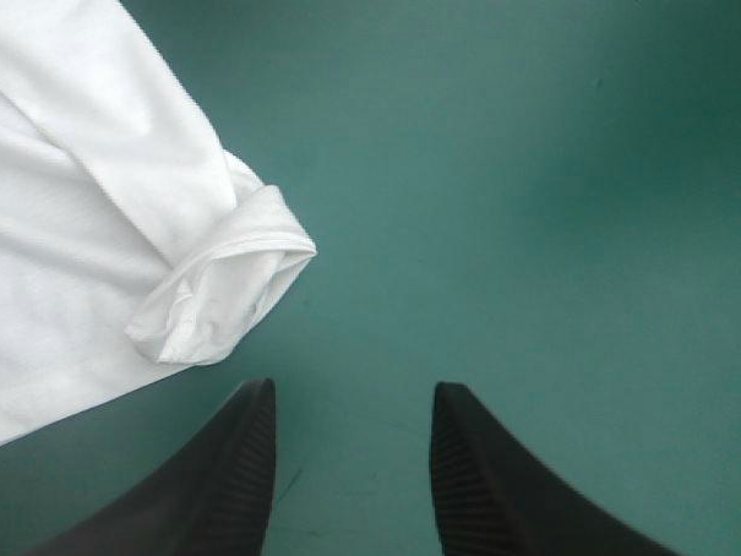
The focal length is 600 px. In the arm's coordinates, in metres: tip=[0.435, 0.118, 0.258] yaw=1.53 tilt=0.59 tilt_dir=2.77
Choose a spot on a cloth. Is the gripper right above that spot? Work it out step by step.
Cloth: at (124, 247)
Where the gripper would land: (272, 398)
Error right in the picture ≈ -0.070 m
Error up in the picture ≈ 0.065 m
Picture right, in the arm's axes = (cos(yaw), sin(yaw)) = (cos(1.53), sin(1.53)) = (0.041, 0.999)
Picture up, in the arm's axes = (-sin(yaw), cos(yaw)) = (-0.999, 0.041)
Move = error right * picture right + error up * picture up = -0.070 * (0.041, 0.999) + 0.065 * (-0.999, 0.041) = (-0.068, -0.067) m
Target = tip + move = (0.435, 0.118) + (-0.068, -0.067) = (0.367, 0.051) m
Length of the move = sqrt((-0.068)^2 + (-0.067)^2) = 0.095 m
Lined up (within 0.02 m)? 0.095 >= 0.02, so no
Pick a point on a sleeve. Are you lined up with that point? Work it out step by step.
Sleeve: at (75, 64)
Where the gripper would land: (272, 398)
Error right in the picture ≈ -0.096 m
Error up in the picture ≈ 0.146 m
Picture right, in the arm's axes = (cos(yaw), sin(yaw)) = (cos(1.53), sin(1.53)) = (0.041, 0.999)
Picture up, in the arm's axes = (-sin(yaw), cos(yaw)) = (-0.999, 0.041)
Move = error right * picture right + error up * picture up = -0.096 * (0.041, 0.999) + 0.146 * (-0.999, 0.041) = (-0.150, -0.090) m
Target = tip + move = (0.435, 0.118) + (-0.150, -0.090) = (0.285, 0.028) m
Length of the move = sqrt((-0.150)^2 + (-0.090)^2) = 0.175 m
Lined up (within 0.02 m)? 0.175 >= 0.02, so no
